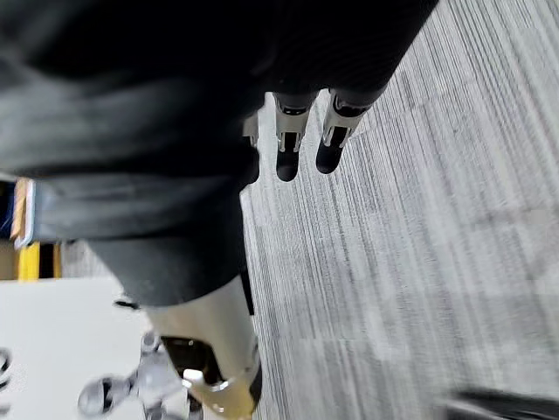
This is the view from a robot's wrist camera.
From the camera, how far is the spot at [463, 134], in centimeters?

around 42.4 centimeters

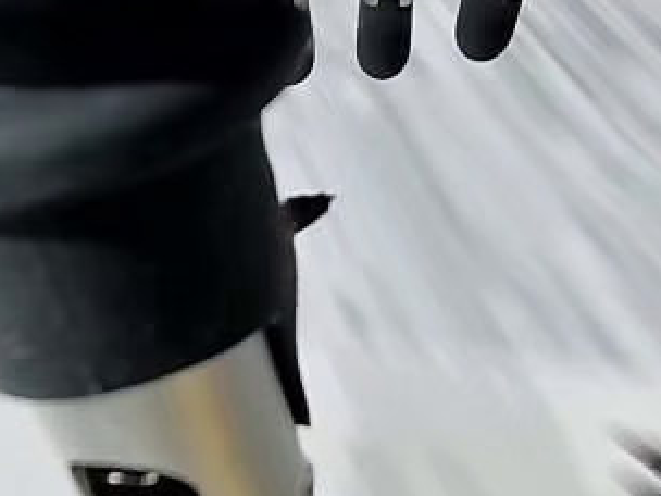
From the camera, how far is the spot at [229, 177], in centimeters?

around 6.2 centimeters

